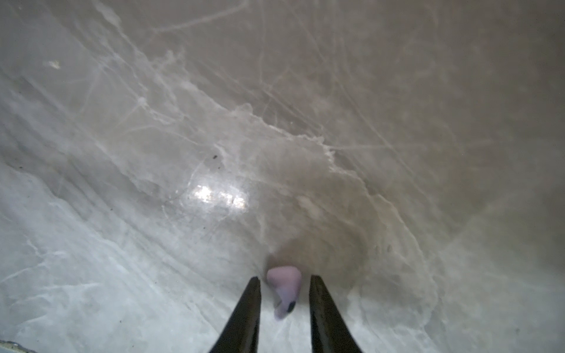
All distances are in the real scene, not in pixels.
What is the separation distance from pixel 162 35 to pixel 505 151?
0.151 m

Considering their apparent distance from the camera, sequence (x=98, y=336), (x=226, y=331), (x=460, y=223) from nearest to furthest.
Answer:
(x=226, y=331) < (x=460, y=223) < (x=98, y=336)

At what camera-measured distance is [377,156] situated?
87 millimetres

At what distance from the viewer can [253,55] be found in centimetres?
8.2

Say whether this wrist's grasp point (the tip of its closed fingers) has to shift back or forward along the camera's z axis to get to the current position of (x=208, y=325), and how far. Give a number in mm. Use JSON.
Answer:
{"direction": "forward", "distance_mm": 18}

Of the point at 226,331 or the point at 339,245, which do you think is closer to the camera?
the point at 226,331

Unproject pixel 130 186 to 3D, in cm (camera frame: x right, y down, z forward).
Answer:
(-7.5, 0.5, 9.8)

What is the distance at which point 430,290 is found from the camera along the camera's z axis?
100mm

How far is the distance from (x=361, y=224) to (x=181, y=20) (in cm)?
11.4

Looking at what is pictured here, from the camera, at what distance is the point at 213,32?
8.1cm

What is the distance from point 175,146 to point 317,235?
0.256 ft

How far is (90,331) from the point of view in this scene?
0.120 meters

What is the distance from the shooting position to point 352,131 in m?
0.086

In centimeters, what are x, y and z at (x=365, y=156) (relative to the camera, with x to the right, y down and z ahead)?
(3.7, -0.8, 8.8)

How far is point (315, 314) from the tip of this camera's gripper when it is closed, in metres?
0.020

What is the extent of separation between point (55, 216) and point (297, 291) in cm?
13.1

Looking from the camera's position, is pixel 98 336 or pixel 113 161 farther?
pixel 98 336

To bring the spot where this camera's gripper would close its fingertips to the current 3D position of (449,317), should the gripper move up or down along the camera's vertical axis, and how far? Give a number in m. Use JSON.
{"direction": "down", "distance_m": 0.018}

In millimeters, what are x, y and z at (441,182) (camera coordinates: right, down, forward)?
(71, 3, 88)

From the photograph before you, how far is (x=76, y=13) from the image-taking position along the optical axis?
0.270 feet

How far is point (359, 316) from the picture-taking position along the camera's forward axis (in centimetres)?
10.6

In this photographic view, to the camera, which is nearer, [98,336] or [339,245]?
[339,245]

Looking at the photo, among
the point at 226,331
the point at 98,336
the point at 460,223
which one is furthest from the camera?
the point at 98,336

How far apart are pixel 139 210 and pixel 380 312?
0.134 m

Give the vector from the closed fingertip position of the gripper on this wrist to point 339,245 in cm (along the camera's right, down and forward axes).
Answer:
(2.8, -1.9, 0.2)

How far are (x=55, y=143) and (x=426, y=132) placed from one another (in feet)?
0.560

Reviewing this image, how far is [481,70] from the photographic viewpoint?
78 mm
